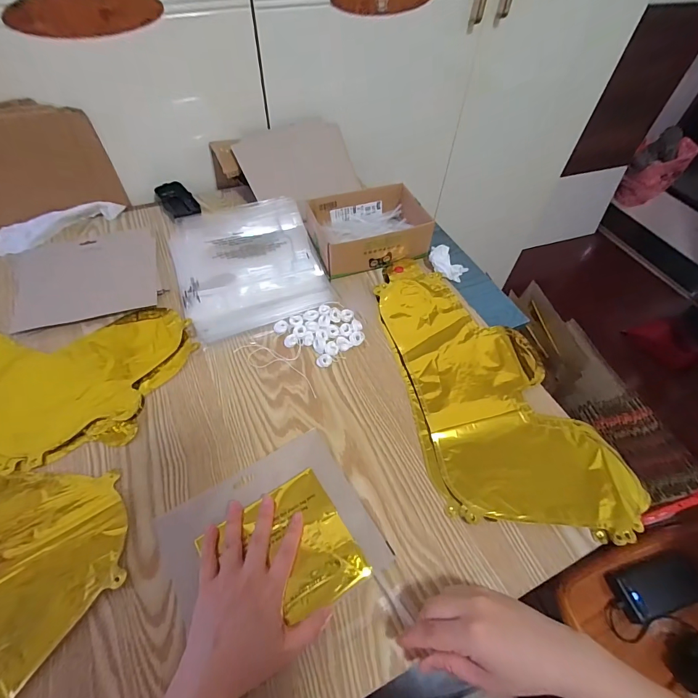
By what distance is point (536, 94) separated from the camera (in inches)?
46.94

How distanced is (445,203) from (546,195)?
0.404 m

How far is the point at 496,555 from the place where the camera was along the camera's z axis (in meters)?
0.377

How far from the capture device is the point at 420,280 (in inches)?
23.32

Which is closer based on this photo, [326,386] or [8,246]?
[326,386]

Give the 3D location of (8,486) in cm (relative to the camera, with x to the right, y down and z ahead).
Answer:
(-36.8, 14.9, 39.7)

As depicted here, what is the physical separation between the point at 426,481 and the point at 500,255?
137.2cm

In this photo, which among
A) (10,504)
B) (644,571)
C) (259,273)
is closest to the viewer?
(10,504)

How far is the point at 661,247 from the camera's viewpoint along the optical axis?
1.890 metres

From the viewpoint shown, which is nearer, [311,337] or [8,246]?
[311,337]

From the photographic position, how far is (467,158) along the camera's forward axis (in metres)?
1.438

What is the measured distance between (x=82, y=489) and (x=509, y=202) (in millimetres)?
1552

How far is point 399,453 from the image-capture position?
0.436 m

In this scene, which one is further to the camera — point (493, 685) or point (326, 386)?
point (326, 386)

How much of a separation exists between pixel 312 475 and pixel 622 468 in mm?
361

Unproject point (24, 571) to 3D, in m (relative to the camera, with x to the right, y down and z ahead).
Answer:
(-0.310, 0.213, 0.351)

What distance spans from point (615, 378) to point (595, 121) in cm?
188.7

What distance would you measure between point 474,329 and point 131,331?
49.9 cm

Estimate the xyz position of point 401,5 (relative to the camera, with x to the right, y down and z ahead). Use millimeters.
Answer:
(94, -616, 660)

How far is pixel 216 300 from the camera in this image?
560 mm

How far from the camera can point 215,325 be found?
53.1cm

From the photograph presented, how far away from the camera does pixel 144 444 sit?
431mm

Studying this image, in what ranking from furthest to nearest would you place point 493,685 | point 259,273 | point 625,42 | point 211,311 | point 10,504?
point 625,42
point 259,273
point 211,311
point 10,504
point 493,685
